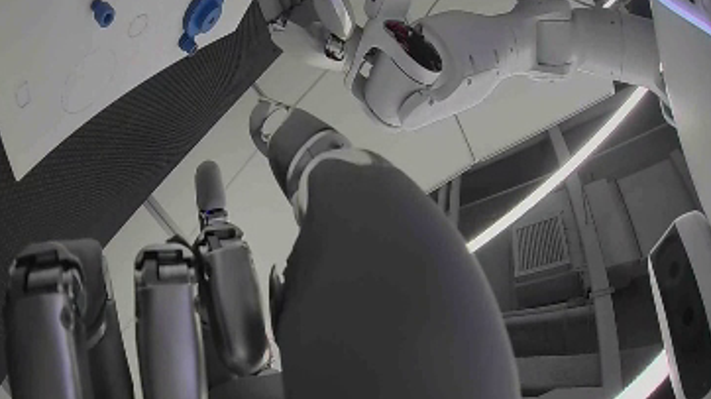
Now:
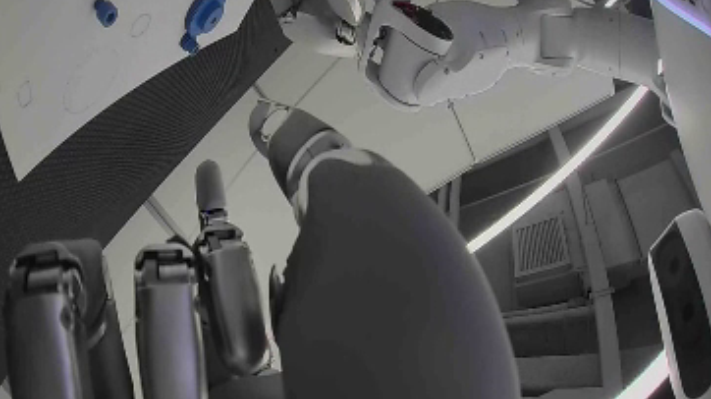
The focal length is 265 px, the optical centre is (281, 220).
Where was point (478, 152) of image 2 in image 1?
[477, 152]
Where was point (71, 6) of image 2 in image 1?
[68, 7]
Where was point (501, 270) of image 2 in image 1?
[501, 270]
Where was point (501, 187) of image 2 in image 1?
[501, 187]
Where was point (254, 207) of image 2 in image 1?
[255, 206]
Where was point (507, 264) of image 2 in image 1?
[507, 264]
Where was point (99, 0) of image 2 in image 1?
[96, 1]
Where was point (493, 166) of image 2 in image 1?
[493, 165]
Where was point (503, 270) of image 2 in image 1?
[503, 270]
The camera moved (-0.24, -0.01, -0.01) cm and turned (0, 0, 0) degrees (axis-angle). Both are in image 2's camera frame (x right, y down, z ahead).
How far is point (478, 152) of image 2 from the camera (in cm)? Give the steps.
Match in image 1: (477, 152)
Lens distortion: too large to triangulate
Depth by eye: about 124.9 cm
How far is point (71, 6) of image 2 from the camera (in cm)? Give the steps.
Match in image 1: (68, 7)
Lens distortion: too large to triangulate
Depth by eye: about 11.7 cm
